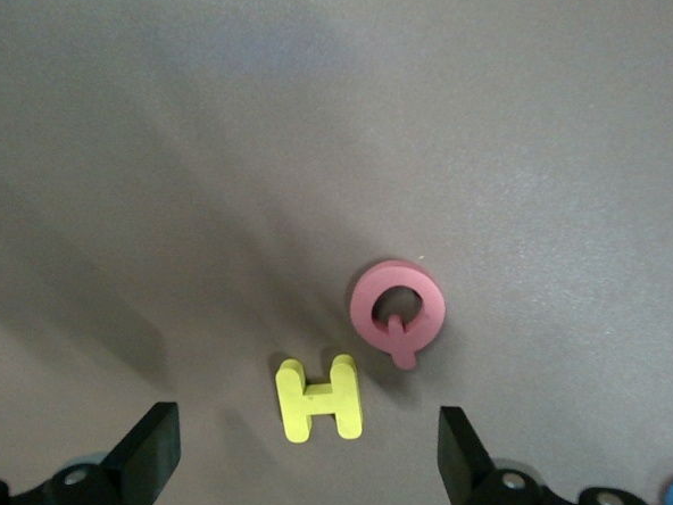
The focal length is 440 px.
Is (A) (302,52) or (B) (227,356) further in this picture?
(B) (227,356)

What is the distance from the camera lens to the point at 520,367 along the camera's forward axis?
0.163 metres

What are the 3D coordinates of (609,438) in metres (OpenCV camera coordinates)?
(0.106, 0.072, 0.168)

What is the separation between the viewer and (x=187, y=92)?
0.480 ft

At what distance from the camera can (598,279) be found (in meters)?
0.154

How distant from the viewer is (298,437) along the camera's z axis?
16.6 cm

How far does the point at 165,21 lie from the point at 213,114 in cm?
3.2

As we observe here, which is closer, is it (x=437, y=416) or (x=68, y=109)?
(x=68, y=109)

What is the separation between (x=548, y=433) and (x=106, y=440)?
0.178 m

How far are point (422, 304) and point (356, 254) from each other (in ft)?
0.097

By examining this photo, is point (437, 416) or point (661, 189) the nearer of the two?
point (661, 189)

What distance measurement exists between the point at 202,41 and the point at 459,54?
8.2 cm

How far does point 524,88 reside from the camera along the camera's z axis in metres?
0.141

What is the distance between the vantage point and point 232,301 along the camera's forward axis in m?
0.163

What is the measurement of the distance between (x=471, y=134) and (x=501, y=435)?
0.115 metres

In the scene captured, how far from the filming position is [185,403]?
0.174 metres

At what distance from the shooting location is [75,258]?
162 mm

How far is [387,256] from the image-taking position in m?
0.156

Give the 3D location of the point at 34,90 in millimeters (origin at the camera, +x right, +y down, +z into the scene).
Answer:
(-102, -55, 149)

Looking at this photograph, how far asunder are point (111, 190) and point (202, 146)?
0.037m

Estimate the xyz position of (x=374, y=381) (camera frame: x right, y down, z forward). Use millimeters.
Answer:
(15, 49, 167)
